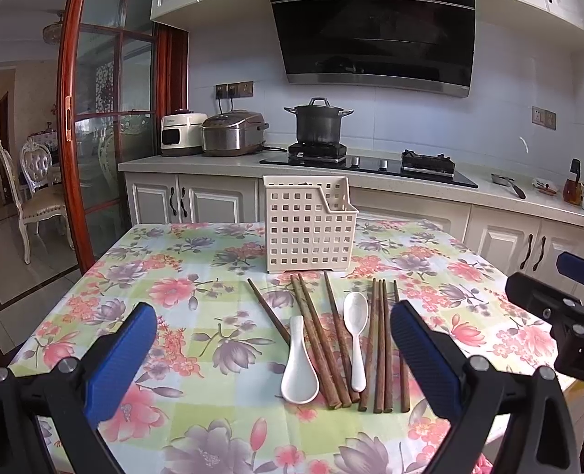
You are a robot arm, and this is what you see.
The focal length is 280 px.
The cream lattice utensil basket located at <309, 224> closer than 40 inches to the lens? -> yes
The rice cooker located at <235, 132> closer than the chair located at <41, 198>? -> yes
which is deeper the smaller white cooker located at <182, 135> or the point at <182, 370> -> the smaller white cooker located at <182, 135>
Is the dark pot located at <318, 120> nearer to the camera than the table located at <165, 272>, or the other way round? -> the table
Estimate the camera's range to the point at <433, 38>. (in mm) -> 875 millimeters
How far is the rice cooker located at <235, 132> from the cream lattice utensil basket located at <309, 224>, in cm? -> 92.3 centimeters
